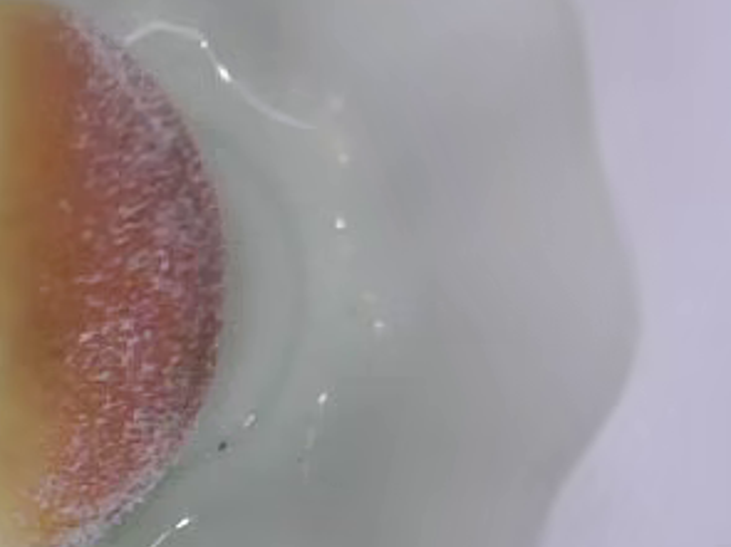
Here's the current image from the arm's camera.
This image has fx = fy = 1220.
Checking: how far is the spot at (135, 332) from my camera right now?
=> ~9.0 inches
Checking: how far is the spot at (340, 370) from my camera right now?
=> ~11.3 inches
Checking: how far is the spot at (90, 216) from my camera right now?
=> ~8.9 inches
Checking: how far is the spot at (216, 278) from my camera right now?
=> ~10.0 inches
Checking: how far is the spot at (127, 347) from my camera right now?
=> ~9.0 inches
